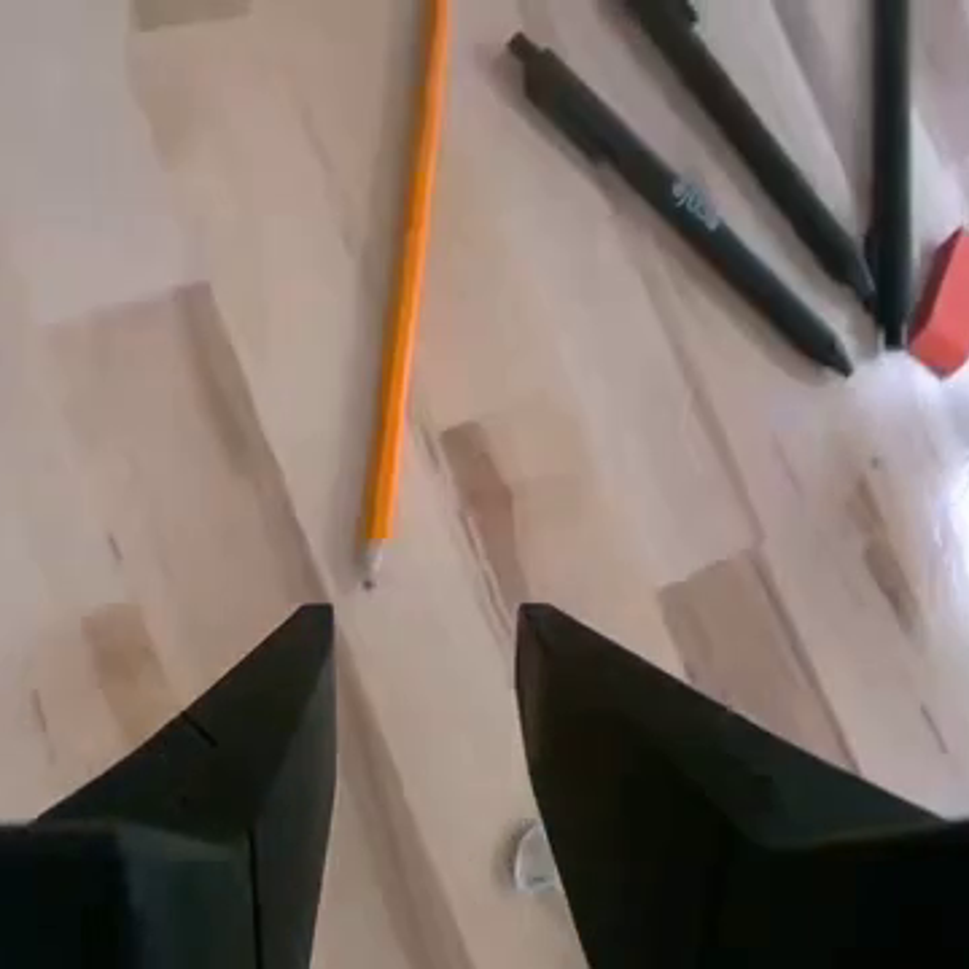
From the camera's view, which side of the gripper is the red eraser not on, left or right?
left
Within the frame, could more equal-width items be lined up side by side to the right of the red eraser than to its left?
no
